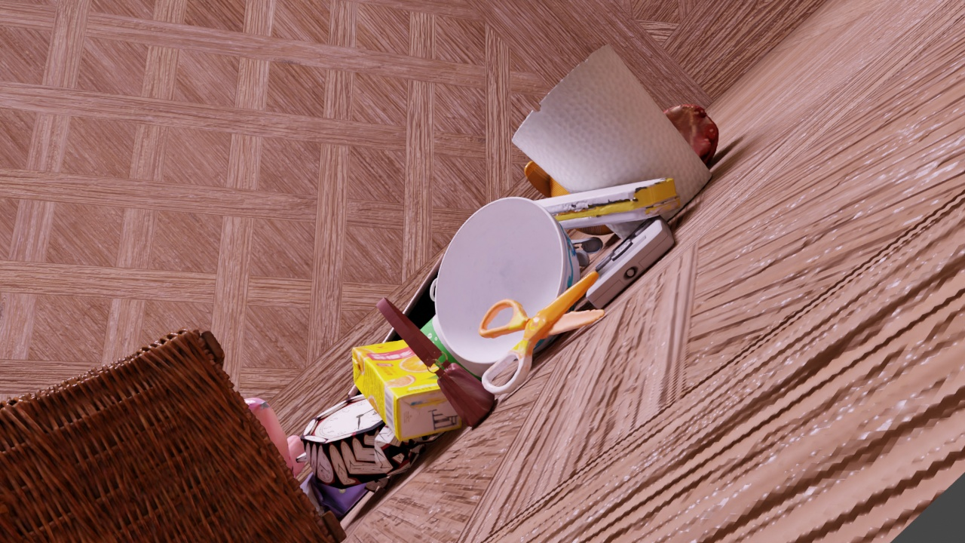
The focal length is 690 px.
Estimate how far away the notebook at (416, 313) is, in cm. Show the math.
Endpoints: (442, 252), (360, 394)
Actual size ~ 20.4 cm
Apparent size = sqrt((442 - 360)**2 + (394 - 252)**2) = 164 px
Distance from the camera = focal length * actual size / apparent size = 690 * 20.4 / 164 = 85.8 cm
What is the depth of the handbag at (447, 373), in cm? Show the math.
Endpoints: (377, 304), (488, 416)
Actual size ~ 12.3 cm
Apparent size = sqrt((488 - 377)**2 + (416 - 304)**2) = 158 px
Distance from the camera = focal length * actual size / apparent size = 690 * 12.3 / 158 = 53.7 cm
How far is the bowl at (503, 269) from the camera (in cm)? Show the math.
Endpoints: (558, 221), (440, 340)
Actual size ~ 14.6 cm
Apparent size = sqrt((558 - 440)**2 + (340 - 221)**2) = 168 px
Distance from the camera = focal length * actual size / apparent size = 690 * 14.6 / 168 = 60.0 cm
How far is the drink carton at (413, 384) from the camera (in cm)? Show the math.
Endpoints: (380, 343), (424, 436)
Actual size ~ 9.2 cm
Apparent size = sqrt((424 - 380)**2 + (436 - 343)**2) = 103 px
Distance from the camera = focal length * actual size / apparent size = 690 * 9.2 / 103 = 61.6 cm
